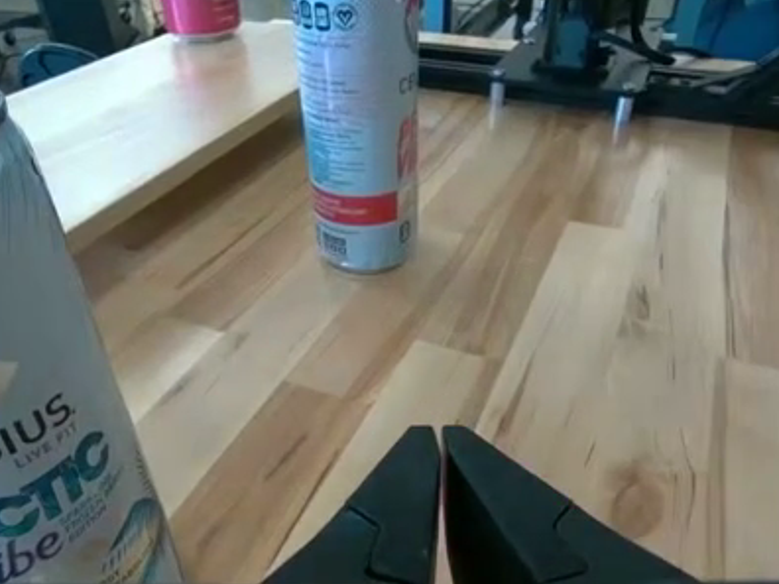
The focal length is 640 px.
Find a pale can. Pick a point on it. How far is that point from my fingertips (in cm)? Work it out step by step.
Where the fingertips would meet: pixel (443, 457), depth ≈ 11.0 cm
Pale can: pixel (355, 22), depth ≈ 26.7 cm
Forward = object depth − fingertip depth = 26.7 − 11.0 = 15.7 cm
Right of the fingertips ≈ -2.2 cm
Down from the fingertips ≈ -15.5 cm
Distance = √(forward² + right² + down²) = √(15.7² + (-2.2)² + (-15.5)²) = 22.2 cm
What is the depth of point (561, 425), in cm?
26.1
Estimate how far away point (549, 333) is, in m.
0.31
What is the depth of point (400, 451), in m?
0.09
